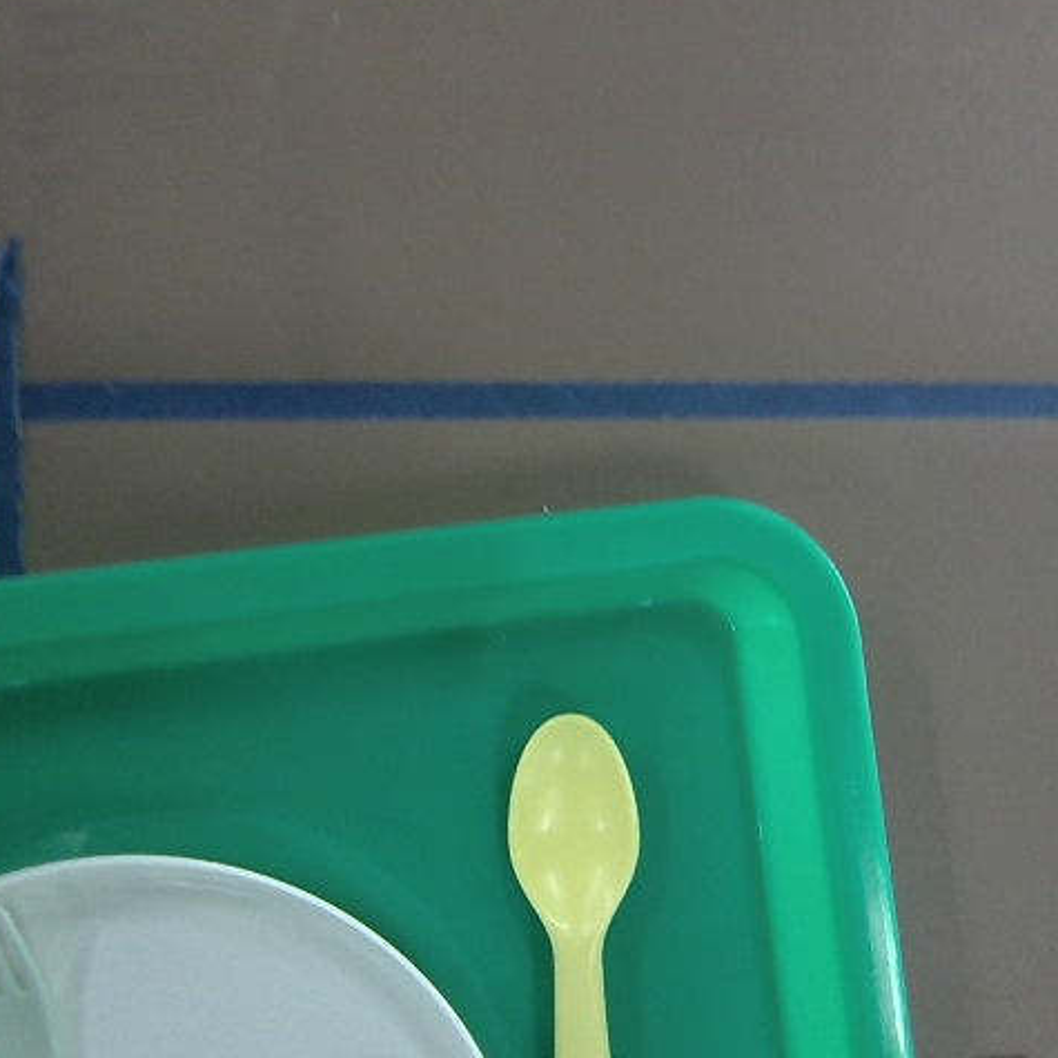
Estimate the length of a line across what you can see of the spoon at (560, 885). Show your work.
Actual size ≈ 2.7 cm
Endpoints: (522, 885), (627, 885)
Size in the image = 627 - 522 = 105 px
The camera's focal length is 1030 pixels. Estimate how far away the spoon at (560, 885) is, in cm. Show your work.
Distance from the camera = focal length · actual size / size in the image = 1030 · 2.7 / 105 = 26.5 cm
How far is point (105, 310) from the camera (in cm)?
26.2
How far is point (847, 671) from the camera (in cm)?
24.6
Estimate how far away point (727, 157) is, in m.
0.280
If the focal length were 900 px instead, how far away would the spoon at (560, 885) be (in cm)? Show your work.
Distance from the camera = focal length · actual size / size in the image = 900 · 2.7 / 105 = 23.1 cm
